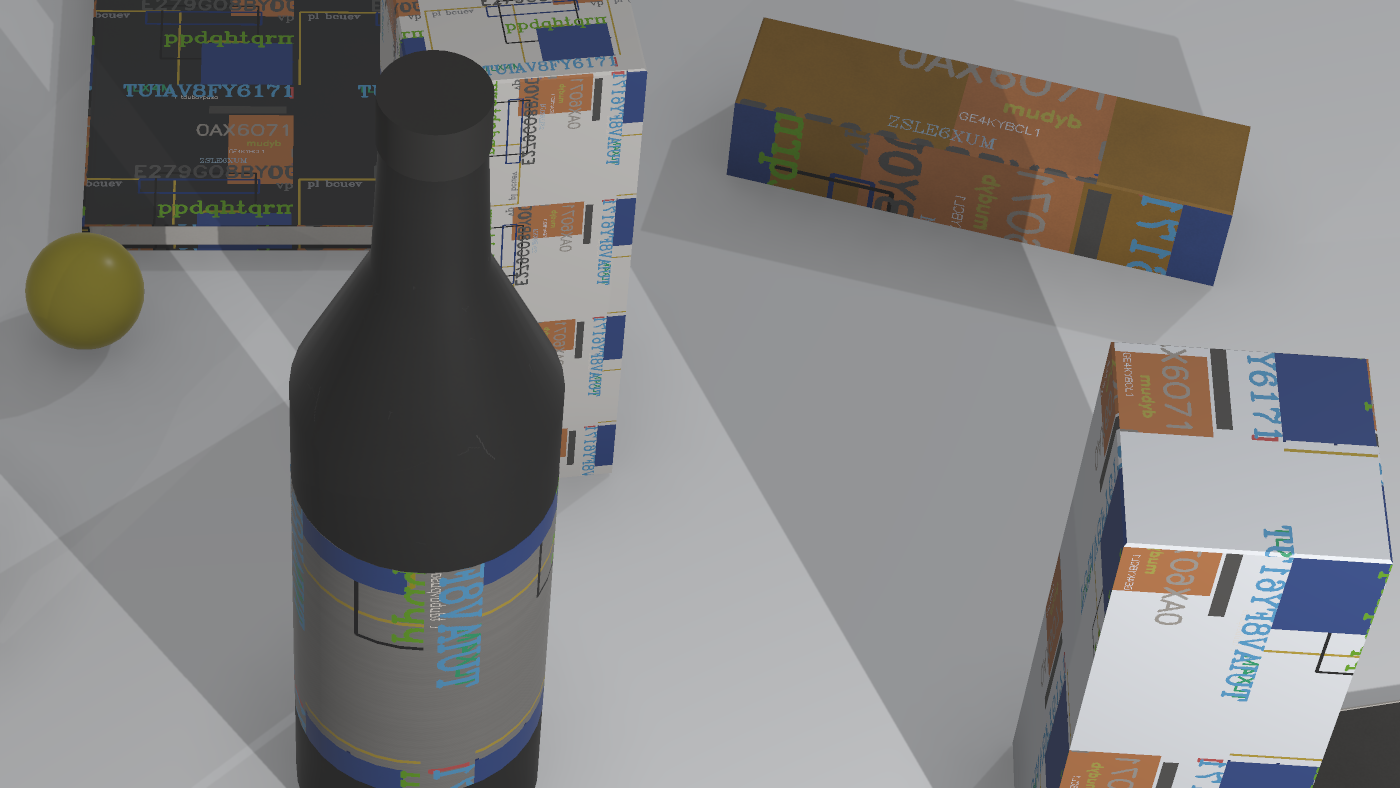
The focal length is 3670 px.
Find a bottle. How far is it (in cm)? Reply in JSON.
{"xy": [424, 473], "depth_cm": 98.7}
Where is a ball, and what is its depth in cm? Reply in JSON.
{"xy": [84, 291], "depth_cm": 122.5}
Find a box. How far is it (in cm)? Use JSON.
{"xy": [1209, 574], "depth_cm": 98.8}
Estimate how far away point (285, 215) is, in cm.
128.2
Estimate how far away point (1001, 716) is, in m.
1.184
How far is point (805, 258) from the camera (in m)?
1.305
